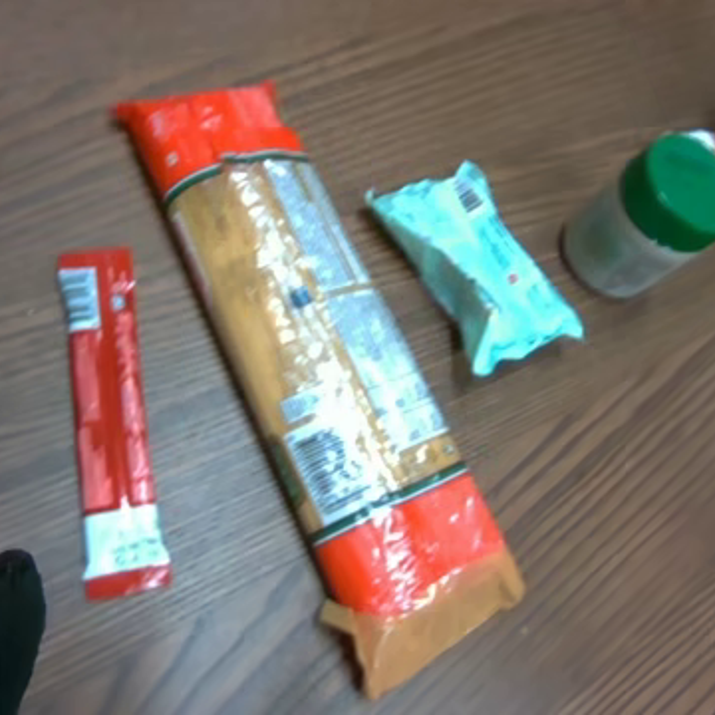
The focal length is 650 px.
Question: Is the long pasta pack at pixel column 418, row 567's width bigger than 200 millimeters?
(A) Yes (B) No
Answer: (B) No

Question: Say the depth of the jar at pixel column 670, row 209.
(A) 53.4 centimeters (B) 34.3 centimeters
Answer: (B) 34.3 centimeters

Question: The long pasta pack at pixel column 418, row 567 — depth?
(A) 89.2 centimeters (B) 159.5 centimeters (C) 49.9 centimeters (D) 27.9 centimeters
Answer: (D) 27.9 centimeters

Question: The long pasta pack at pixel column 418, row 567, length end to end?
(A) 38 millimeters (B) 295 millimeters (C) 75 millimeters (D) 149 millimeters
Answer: (B) 295 millimeters

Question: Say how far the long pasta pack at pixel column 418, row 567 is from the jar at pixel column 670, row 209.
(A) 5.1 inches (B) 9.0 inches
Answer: (B) 9.0 inches

